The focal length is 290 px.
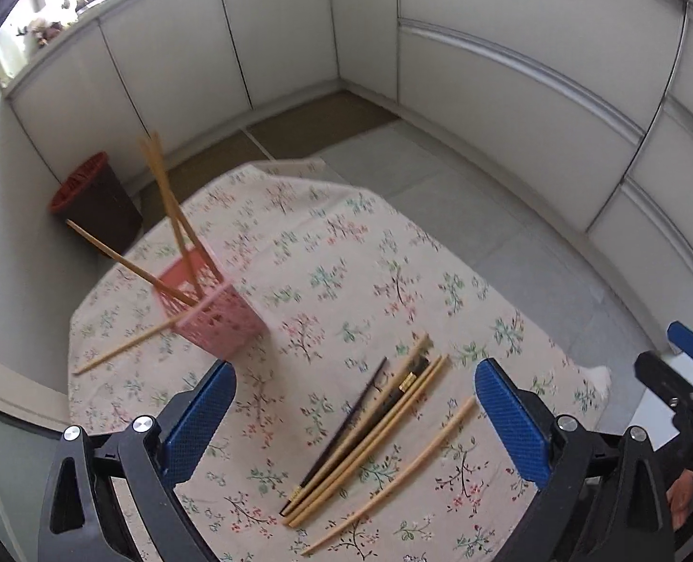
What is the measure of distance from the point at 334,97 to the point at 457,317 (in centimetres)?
120.2

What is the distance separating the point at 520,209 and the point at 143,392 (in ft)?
3.083

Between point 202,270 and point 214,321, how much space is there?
68mm

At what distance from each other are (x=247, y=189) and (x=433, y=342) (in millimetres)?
354

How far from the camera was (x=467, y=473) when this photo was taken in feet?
0.738

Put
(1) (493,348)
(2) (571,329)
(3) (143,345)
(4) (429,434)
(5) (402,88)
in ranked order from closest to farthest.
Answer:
(4) (429,434), (1) (493,348), (3) (143,345), (2) (571,329), (5) (402,88)

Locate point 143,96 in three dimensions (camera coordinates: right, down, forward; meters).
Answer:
(-0.700, -0.628, 0.673)

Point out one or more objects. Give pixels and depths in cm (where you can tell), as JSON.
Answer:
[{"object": "floral tablecloth", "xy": [338, 255], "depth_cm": 36.7}, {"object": "pink lattice holder", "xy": [214, 310], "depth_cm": 24.7}, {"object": "red liner", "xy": [82, 182]}, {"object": "single wooden chopstick", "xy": [401, 478], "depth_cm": 23.0}]

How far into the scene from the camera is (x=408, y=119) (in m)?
0.951

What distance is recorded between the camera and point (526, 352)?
10.93 inches

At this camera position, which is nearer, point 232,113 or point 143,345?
point 143,345

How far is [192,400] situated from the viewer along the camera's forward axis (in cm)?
8.1

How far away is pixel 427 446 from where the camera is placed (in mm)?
245

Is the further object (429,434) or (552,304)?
(552,304)

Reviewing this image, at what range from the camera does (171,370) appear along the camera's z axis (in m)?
0.308

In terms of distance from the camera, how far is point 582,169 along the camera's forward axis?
46.2 cm

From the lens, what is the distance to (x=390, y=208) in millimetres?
400

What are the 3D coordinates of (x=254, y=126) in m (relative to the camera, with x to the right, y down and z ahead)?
(-0.388, -0.643, 1.067)
